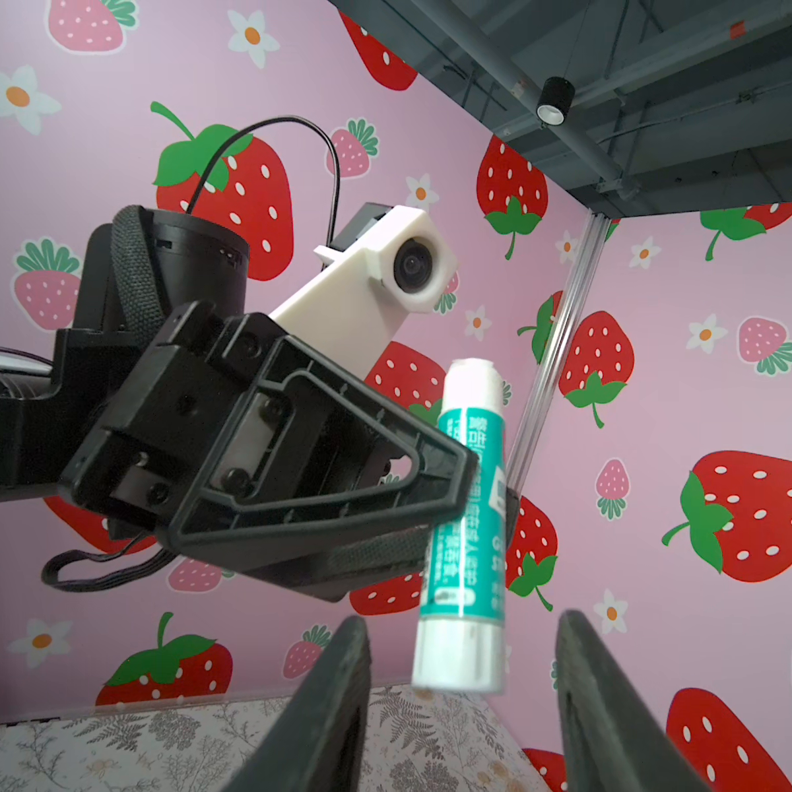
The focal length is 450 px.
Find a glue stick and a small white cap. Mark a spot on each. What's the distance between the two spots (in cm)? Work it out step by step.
Glue stick: pixel (461, 598), depth: about 9.5 cm
Small white cap: pixel (461, 658), depth: about 9.0 cm
Offset across the image: about 0.9 cm
Depth offset = 9.5 - 9.0 = 0.5 cm
Total distance = sqrt(offset across the image^2 + depth offset^2) = sqrt(0.9^2 + 0.5^2) = 1.0 cm
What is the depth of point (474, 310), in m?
0.78
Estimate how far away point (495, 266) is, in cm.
79.0
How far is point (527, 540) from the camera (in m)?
0.85
